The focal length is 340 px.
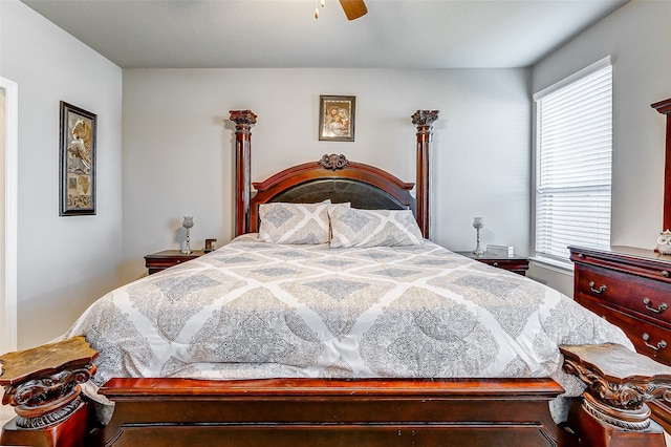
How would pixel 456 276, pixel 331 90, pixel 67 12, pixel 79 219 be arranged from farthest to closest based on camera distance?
pixel 331 90 > pixel 79 219 > pixel 67 12 > pixel 456 276

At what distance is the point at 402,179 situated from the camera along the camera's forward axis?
3633 mm

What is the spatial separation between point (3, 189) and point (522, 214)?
4.43 meters

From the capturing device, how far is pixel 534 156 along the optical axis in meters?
3.55

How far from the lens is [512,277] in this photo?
1.61m

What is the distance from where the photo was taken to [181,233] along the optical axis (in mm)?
3594

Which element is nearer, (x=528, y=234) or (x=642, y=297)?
(x=642, y=297)

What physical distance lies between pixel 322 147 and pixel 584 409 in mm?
2981

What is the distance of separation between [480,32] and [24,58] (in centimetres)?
344

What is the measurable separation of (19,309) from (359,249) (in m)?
2.47

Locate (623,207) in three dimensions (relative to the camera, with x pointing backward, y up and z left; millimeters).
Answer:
(-2492, 118, -2086)

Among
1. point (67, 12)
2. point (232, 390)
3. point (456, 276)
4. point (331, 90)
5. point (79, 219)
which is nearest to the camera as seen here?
point (232, 390)

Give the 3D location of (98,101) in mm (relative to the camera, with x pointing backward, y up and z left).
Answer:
(-3248, 1154, 2244)

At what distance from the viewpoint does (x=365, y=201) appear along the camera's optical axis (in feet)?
11.2

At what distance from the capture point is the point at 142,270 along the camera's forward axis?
366 cm

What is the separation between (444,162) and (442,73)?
91 centimetres

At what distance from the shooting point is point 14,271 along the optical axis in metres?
2.38

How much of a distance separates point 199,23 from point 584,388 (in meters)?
3.25

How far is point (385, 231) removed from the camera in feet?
9.34

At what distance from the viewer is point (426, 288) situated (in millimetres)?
1431

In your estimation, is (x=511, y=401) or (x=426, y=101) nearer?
(x=511, y=401)

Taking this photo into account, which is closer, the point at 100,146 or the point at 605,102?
the point at 605,102

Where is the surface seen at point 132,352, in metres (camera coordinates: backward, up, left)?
(-1.26, -0.47, 0.74)
